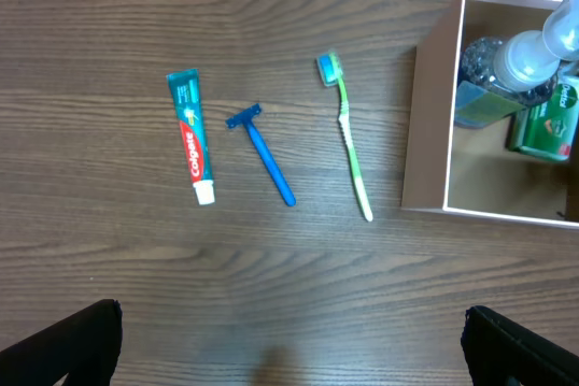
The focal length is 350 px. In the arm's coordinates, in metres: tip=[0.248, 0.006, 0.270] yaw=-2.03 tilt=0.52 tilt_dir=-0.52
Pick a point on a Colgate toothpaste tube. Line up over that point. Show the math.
Colgate toothpaste tube: at (182, 80)
Spot straight below the gripper: (283, 240)
Gap right in the image ≈ -0.111 m
Gap up in the image ≈ 0.170 m
Image right, in the arm's axes = (cos(yaw), sin(yaw)) = (cos(-2.03), sin(-2.03)) = (-0.443, -0.896)
Image up, in the arm's axes = (-sin(yaw), cos(yaw)) = (0.896, -0.443)
Move = gap right × image right + gap up × image up = -0.111 × (-0.443, -0.896) + 0.170 × (0.896, -0.443) = (0.201, 0.024) m
New position = tip + move = (0.248, 0.006) + (0.201, 0.024) = (0.449, 0.030) m
Length of the move = √(0.201² + 0.024²) = 0.202 m
Lined up before the move (within 0.02 m)? 0.202 ≥ 0.02, so no
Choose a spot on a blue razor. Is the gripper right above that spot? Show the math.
Blue razor: at (244, 117)
Spot straight below the gripper: (283, 240)
Gap right in the image ≈ -0.043 m
Gap up in the image ≈ 0.129 m
Image right, in the arm's axes = (cos(yaw), sin(yaw)) = (cos(-2.03), sin(-2.03)) = (-0.443, -0.896)
Image up, in the arm's axes = (-sin(yaw), cos(yaw)) = (0.896, -0.443)
Move = gap right × image right + gap up × image up = -0.043 × (-0.443, -0.896) + 0.129 × (0.896, -0.443) = (0.135, -0.019) m
New position = tip + move = (0.248, 0.006) + (0.135, -0.019) = (0.383, -0.013) m
Length of the move = √(0.135² + (-0.019)²) = 0.136 m
Lined up (within 0.02 m)? 0.136 ≥ 0.02, so no
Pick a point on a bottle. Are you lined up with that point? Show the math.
Bottle: at (507, 68)
Spot straight below the gripper: (283, 240)
Gap right in the image ≈ 0.167 m
Gap up in the image ≈ 0.142 m
Image right, in the arm's axes = (cos(yaw), sin(yaw)) = (cos(-2.03), sin(-2.03)) = (-0.443, -0.896)
Image up, in the arm's axes = (-sin(yaw), cos(yaw)) = (0.896, -0.443)
Move = gap right × image right + gap up × image up = 0.167 × (-0.443, -0.896) + 0.142 × (0.896, -0.443) = (0.053, -0.213) m
New position = tip + move = (0.248, 0.006) + (0.053, -0.213) = (0.301, -0.207) m
Length of the move = √(0.053² + (-0.213)²) = 0.219 m
Lined up (within 0.02 m)? 0.219 ≥ 0.02, so no
